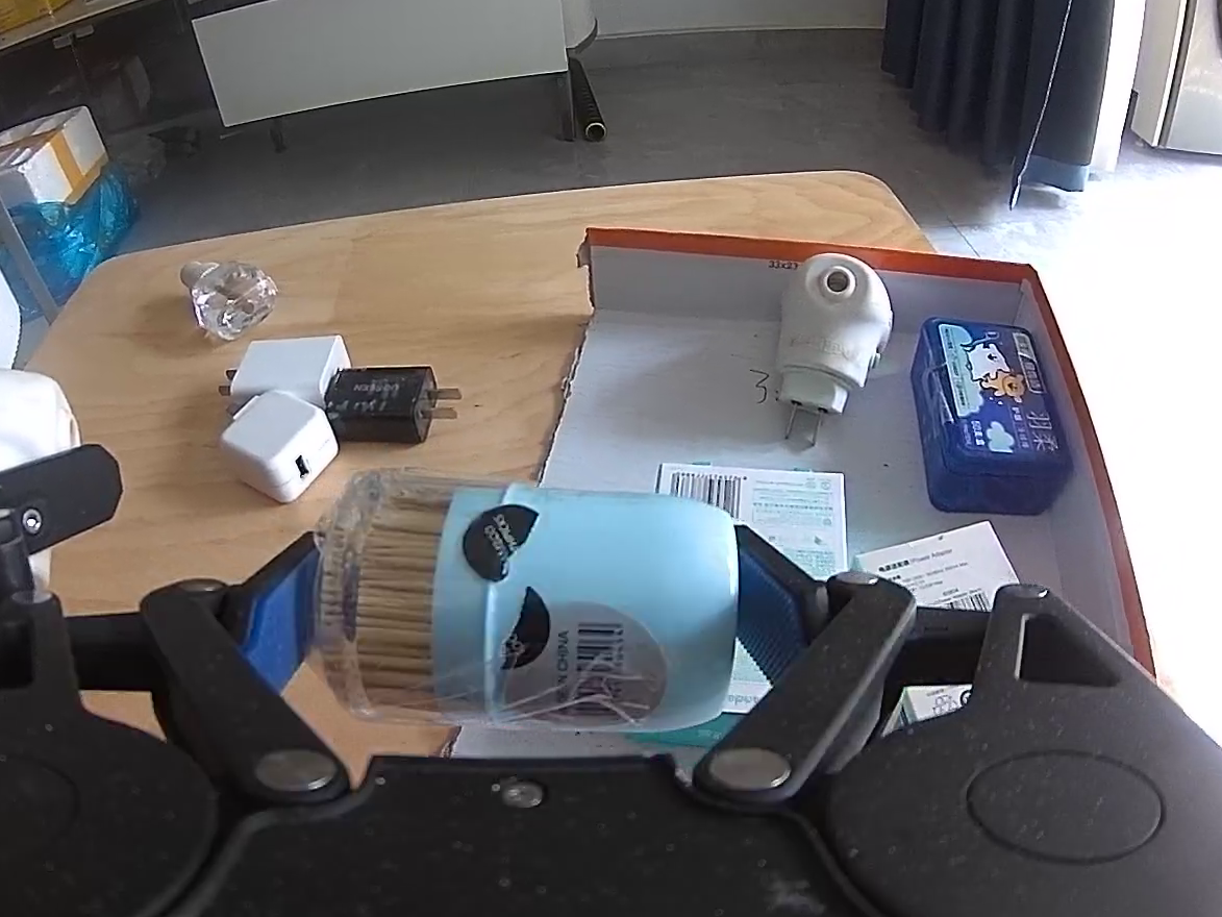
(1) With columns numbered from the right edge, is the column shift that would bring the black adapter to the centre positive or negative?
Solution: negative
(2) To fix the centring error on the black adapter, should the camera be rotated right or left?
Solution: left
